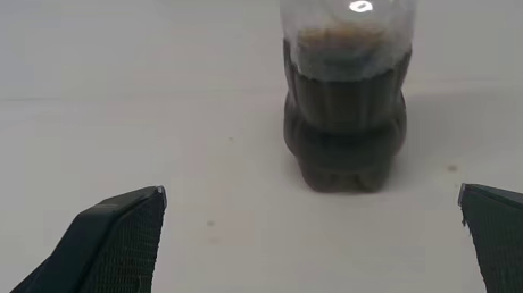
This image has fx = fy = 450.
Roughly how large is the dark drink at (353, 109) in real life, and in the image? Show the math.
Physical size: about 5.7 cm
Edges: (284, 109), (405, 109)
Apparent size = 405 - 284 = 121 px
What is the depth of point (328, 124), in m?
0.199
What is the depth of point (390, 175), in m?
0.224
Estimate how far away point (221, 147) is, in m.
0.252
